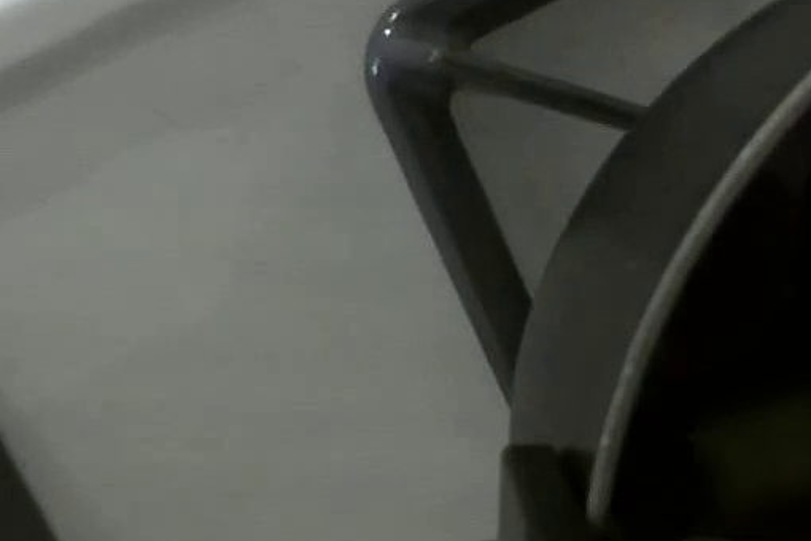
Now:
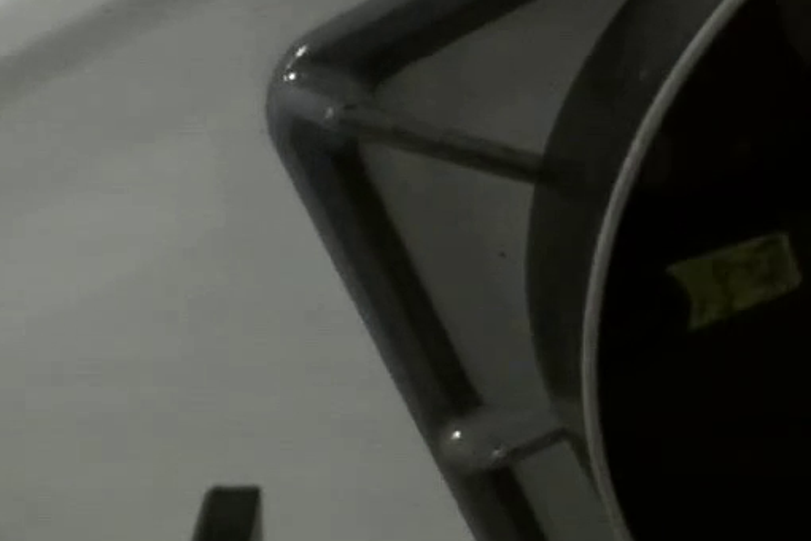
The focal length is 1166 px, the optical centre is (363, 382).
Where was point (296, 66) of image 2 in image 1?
[392, 25]
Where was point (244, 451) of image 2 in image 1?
[327, 406]
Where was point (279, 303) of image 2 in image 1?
[368, 256]
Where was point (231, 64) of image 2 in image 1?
[333, 22]
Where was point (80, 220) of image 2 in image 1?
[181, 170]
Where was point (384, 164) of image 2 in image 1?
[471, 125]
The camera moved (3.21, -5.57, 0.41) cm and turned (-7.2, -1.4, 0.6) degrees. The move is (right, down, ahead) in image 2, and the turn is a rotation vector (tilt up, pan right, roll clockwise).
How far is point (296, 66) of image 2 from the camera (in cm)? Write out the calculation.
In image 1: (392, 25)
Lens distortion: small
Corrected for the turn = (392, 25) rotated by (7.2, 1.4, -0.6) degrees = (418, -143)
Disparity in y = -143 - 66 = -209 px
Pixels from centre = -143 - 382 = -525 px
Depth = (focal length * move down - pixels from centre * move ahead) / disparity = (1166 * (-5.57) - (-525) * 0.41) / (-209) = (-6494.62 - (-215.25)) / (-209) = -6279.37 / (-209) = 30.0 cm
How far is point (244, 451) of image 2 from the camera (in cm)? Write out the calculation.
In image 1: (327, 406)
Lens distortion: small
Corrected for the turn = (327, 406) rotated by (7.2, 1.4, -0.6) degrees = (355, 259)
Disparity in y = 259 - 451 = -192 px
Pixels from centre = 259 - 382 = -123 px
Depth = (focal length * move down - pixels from centre * move ahead) / disparity = (1166 * (-5.57) - (-123) * 0.41) / (-192) = (-6494.62 - (-50.43)) / (-192) = -6444.19 / (-192) = 33.6 cm
